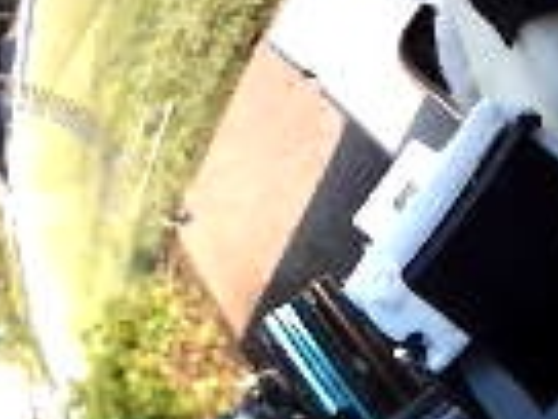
Query: Work out which of pixel (84, 51) and pixel (190, 322) is closer to the camera. Tell me briefly.
Result: Looking at pixel (84, 51) and pixel (190, 322), what sits nearer the lens is pixel (190, 322).
Query: Work out which of pixel (227, 75) and pixel (170, 232) is closer to the camera. Tell me briefly.
Result: Looking at pixel (227, 75) and pixel (170, 232), what sits nearer the lens is pixel (227, 75).
Query: Work out which of pixel (264, 117) and pixel (137, 137) is closer to the camera. Tell me briefly.
Result: Looking at pixel (264, 117) and pixel (137, 137), what sits nearer the lens is pixel (264, 117).
